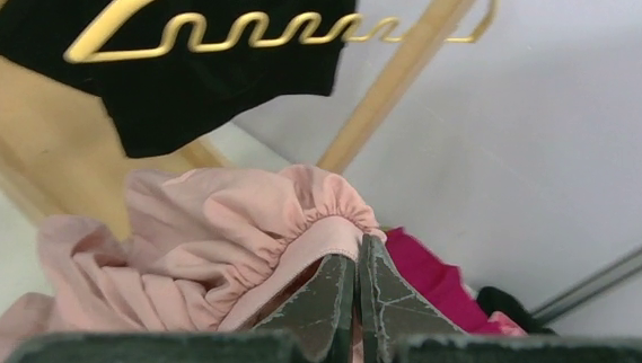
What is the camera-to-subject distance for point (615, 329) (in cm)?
69.0

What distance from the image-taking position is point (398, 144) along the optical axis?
0.77 meters

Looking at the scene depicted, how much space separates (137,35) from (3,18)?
93 millimetres

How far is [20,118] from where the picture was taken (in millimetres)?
668

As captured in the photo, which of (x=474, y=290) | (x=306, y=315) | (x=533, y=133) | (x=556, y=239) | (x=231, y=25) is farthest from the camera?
(x=474, y=290)

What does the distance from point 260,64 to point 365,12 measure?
0.23 m

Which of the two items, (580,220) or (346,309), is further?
(580,220)

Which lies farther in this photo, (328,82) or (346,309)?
(328,82)

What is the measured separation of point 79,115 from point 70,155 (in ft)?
0.24

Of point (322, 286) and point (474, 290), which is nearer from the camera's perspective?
point (322, 286)

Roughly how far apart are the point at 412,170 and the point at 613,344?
0.76m

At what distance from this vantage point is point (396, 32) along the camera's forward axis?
666 millimetres

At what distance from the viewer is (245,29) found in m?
0.47

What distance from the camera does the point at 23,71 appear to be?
71.4 cm

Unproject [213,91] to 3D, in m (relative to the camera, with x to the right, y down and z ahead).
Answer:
(-0.107, -0.091, 0.507)

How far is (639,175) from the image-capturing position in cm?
64.9

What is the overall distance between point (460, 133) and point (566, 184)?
176 millimetres

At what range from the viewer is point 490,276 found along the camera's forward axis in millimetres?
851

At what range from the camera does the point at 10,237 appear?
1.889ft

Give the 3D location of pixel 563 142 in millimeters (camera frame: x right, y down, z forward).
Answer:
(345, -56, 665)

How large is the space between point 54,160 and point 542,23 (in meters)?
0.64

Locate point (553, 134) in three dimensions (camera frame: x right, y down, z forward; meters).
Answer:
(0.330, -0.066, 0.664)

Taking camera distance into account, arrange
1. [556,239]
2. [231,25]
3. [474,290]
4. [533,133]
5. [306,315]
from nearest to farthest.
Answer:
[306,315]
[231,25]
[533,133]
[556,239]
[474,290]
